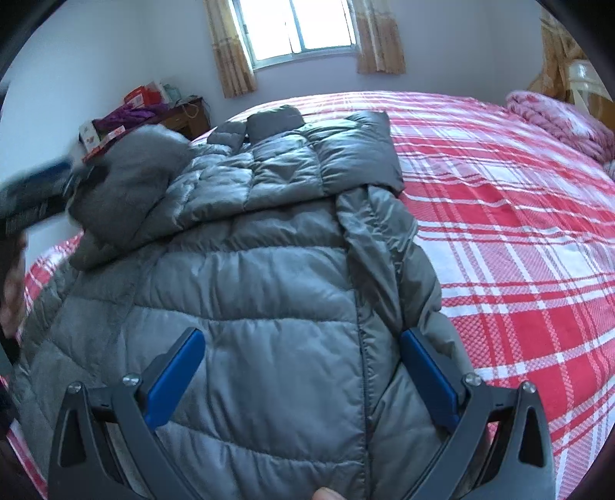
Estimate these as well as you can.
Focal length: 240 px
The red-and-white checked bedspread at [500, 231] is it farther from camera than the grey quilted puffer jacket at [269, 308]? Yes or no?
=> yes
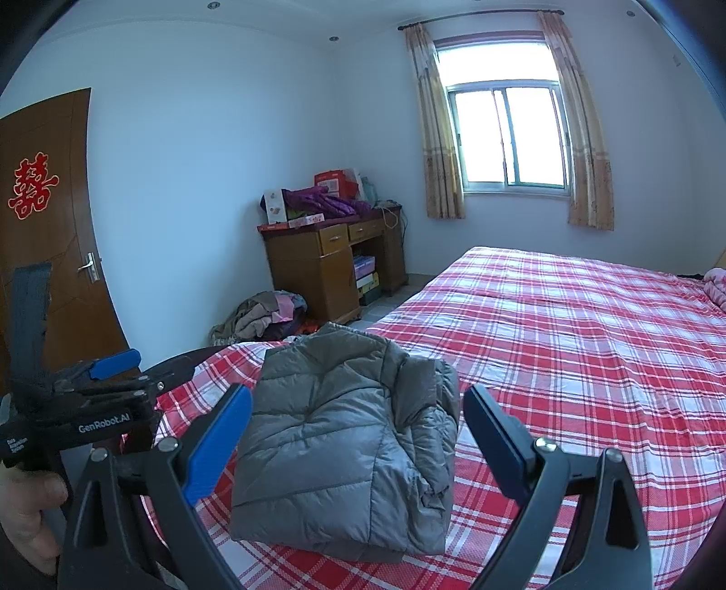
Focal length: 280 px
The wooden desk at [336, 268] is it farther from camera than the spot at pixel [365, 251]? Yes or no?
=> no
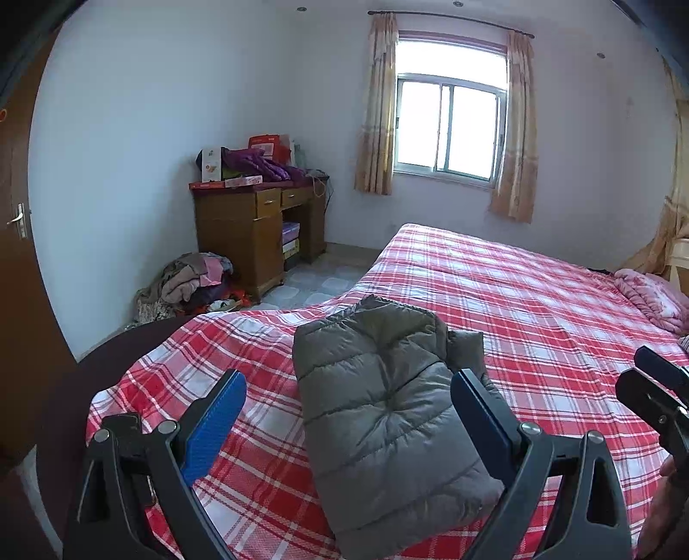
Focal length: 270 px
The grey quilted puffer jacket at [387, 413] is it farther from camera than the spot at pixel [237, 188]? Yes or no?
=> no
